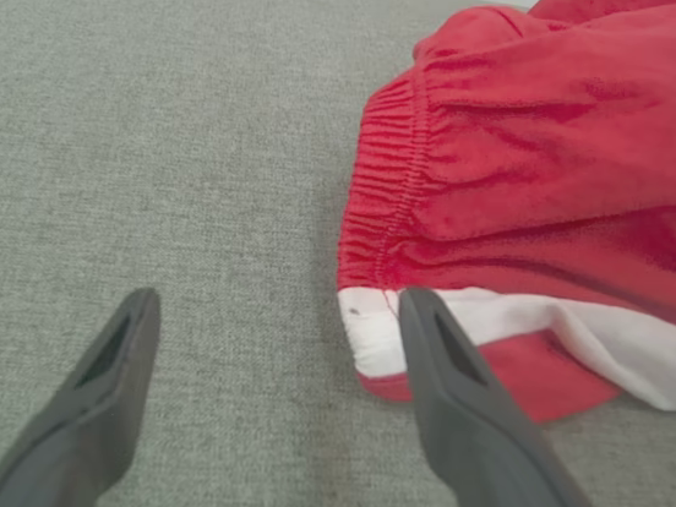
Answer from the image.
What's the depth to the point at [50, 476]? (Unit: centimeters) 6.6
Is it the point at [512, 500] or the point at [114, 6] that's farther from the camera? point at [114, 6]
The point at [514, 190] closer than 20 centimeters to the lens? Yes
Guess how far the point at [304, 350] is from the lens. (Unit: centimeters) 15.9
